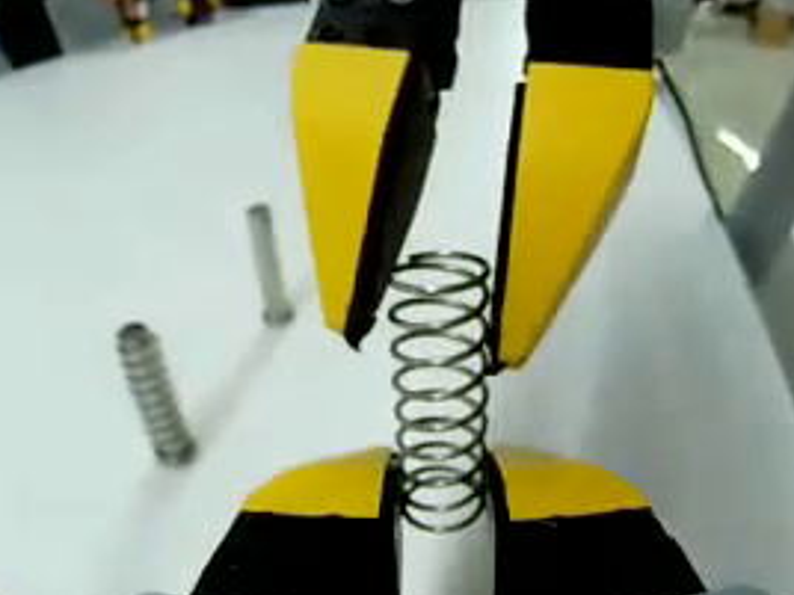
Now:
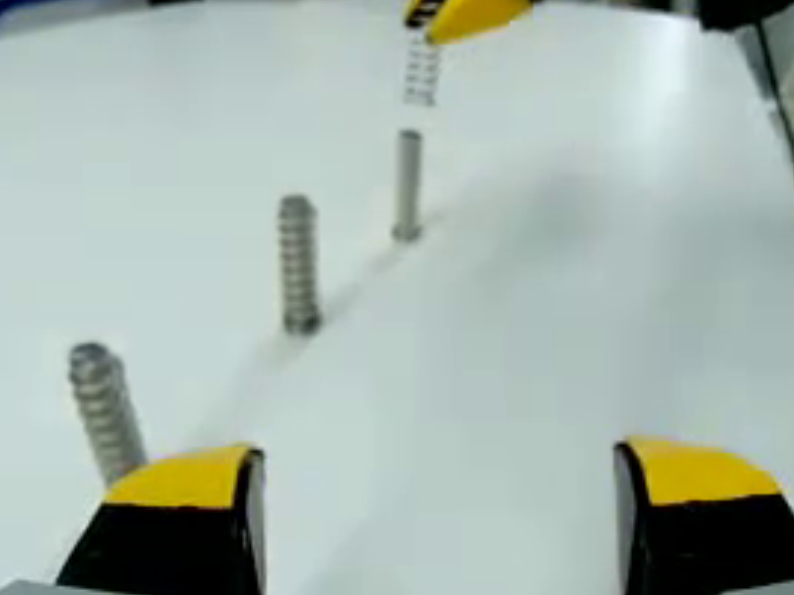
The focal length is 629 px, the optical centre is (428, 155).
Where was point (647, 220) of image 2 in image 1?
hidden
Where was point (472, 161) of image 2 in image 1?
hidden
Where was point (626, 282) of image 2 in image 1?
hidden
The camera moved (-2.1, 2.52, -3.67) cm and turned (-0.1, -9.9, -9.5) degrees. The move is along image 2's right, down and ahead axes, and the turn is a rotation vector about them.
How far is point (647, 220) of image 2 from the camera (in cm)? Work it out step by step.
Match in image 1: hidden, so can't triangulate
Estimated depth: about 36.6 cm
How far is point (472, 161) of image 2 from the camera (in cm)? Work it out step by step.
Match in image 1: hidden, so can't triangulate
Estimated depth: about 44.8 cm
